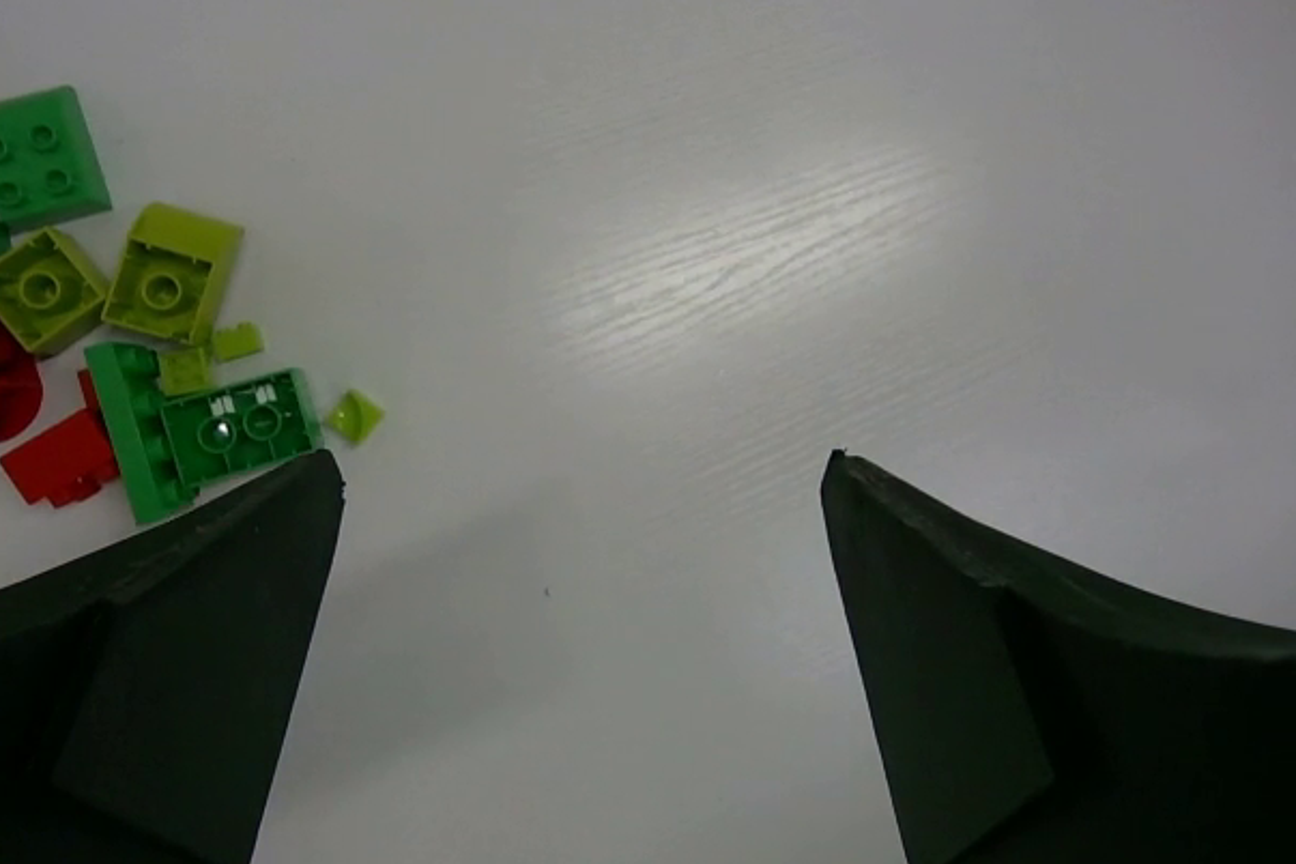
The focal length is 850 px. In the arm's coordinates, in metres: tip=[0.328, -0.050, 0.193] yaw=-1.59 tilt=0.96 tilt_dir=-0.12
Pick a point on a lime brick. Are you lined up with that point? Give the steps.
Lime brick: at (41, 286)
Spot straight below the gripper: (534, 453)
Error right in the picture ≈ -0.175 m
Error up in the picture ≈ 0.061 m
Picture right, in the arm's axes = (cos(yaw), sin(yaw)) = (cos(-1.59), sin(-1.59)) = (-0.019, -1.000)
Picture up, in the arm's axes = (-sin(yaw), cos(yaw)) = (1.000, -0.019)
Move = error right · picture right + error up · picture up = -0.175 · (-0.019, -1.000) + 0.061 · (1.000, -0.019) = (0.064, 0.174) m
Goal = tip + move = (0.328, -0.050) + (0.064, 0.174) = (0.392, 0.124) m
Length of the move = √(0.064² + 0.174²) = 0.185 m
Lined up (within 0.02 m)? 0.185 ≥ 0.02, so no
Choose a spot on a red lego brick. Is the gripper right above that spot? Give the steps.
Red lego brick: at (61, 465)
Spot straight below the gripper: (534, 453)
Error right in the picture ≈ -0.159 m
Error up in the picture ≈ -0.002 m
Picture right, in the arm's axes = (cos(yaw), sin(yaw)) = (cos(-1.59), sin(-1.59)) = (-0.019, -1.000)
Picture up, in the arm's axes = (-sin(yaw), cos(yaw)) = (1.000, -0.019)
Move = error right · picture right + error up · picture up = -0.159 · (-0.019, -1.000) + (-0.002) · (1.000, -0.019) = (0.001, 0.159) m
Goal = tip + move = (0.328, -0.050) + (0.001, 0.159) = (0.329, 0.109) m
Length of the move = √(0.001² + 0.159²) = 0.159 m
Lined up (within 0.02 m)? 0.159 ≥ 0.02, so no
